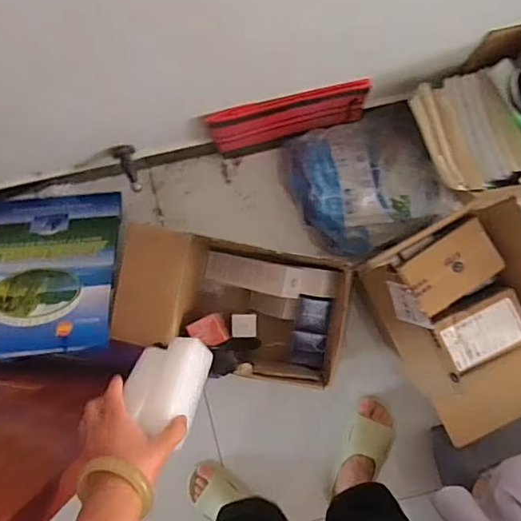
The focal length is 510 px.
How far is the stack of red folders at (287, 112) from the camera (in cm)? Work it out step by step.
Edge pixels: (208, 135), (371, 89)
Real size ≈ 30.6 cm
Size in the image = √((371 - 208)² + (135 - 89)²) = 169 px
Depth = focal length × real size / size in the image = 510 × 30.6 / 169 = 92.3 cm
